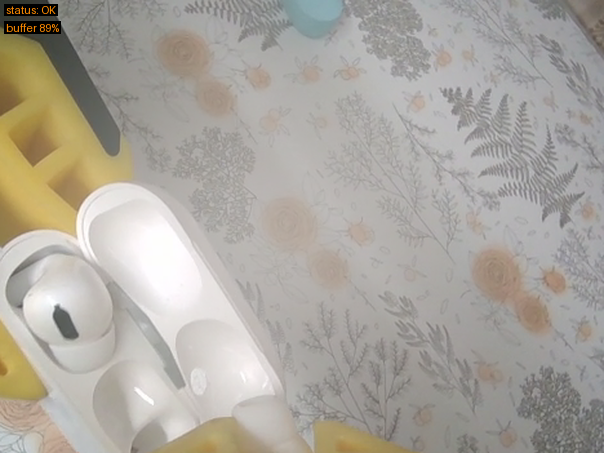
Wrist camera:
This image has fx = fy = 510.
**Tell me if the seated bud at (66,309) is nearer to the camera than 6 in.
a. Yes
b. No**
a.

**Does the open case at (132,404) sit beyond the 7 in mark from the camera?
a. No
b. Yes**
a.

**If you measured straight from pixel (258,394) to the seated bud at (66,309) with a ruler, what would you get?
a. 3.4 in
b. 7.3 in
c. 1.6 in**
c.

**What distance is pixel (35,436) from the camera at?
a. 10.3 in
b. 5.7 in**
a.

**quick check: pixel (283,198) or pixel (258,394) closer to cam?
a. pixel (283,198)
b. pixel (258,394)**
b.

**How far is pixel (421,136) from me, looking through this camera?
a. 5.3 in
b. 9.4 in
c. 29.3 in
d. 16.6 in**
d.

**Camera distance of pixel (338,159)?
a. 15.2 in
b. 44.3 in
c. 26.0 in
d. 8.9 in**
a.

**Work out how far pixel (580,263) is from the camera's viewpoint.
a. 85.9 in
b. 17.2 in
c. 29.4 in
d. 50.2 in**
b.

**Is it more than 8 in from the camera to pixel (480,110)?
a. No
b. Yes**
b.

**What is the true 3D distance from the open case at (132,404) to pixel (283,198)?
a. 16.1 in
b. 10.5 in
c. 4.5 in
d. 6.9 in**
b.

